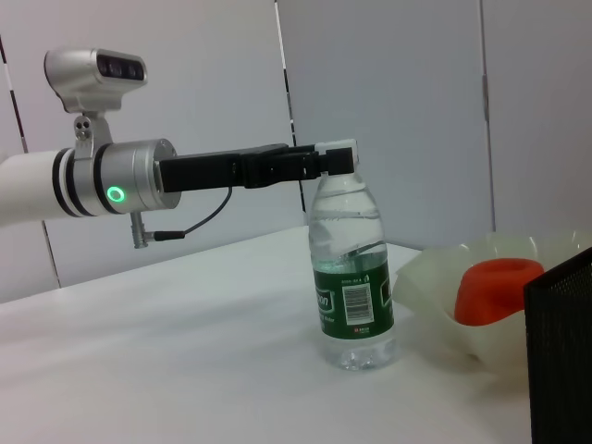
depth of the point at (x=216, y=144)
The point at (x=216, y=144) sits 89.1 cm from the camera.
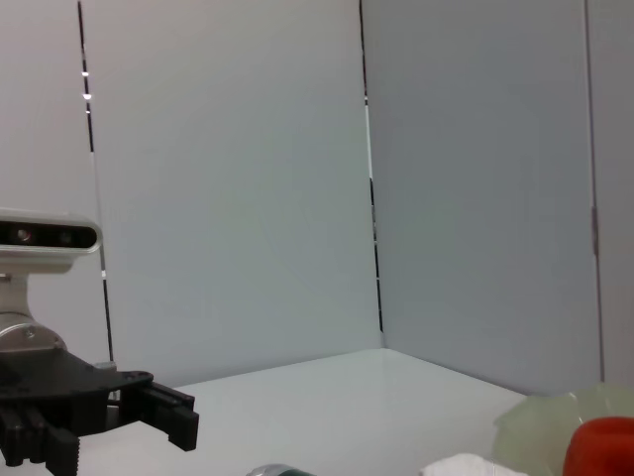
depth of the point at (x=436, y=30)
The point at (x=436, y=30) sits 77.6 cm from the camera.
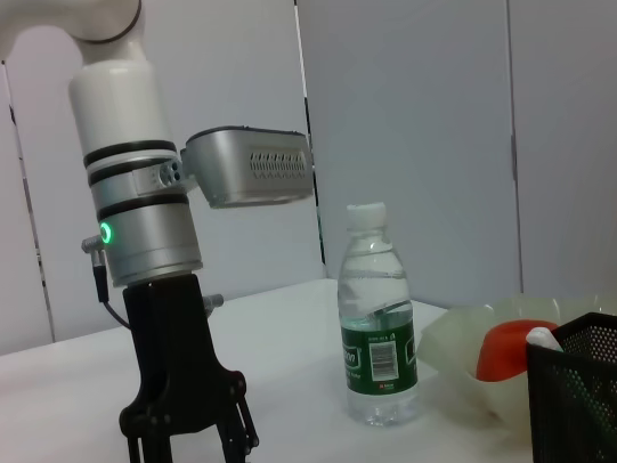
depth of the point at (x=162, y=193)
The point at (x=162, y=193) sits 43.2 cm from the camera.
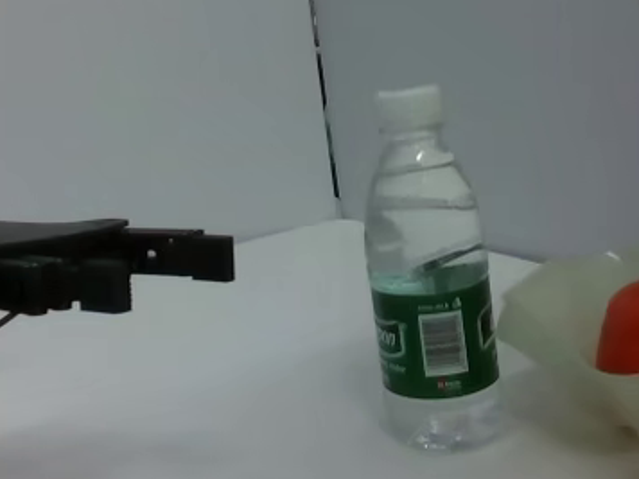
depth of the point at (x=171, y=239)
The point at (x=171, y=239) sits 47.4 cm from the camera.
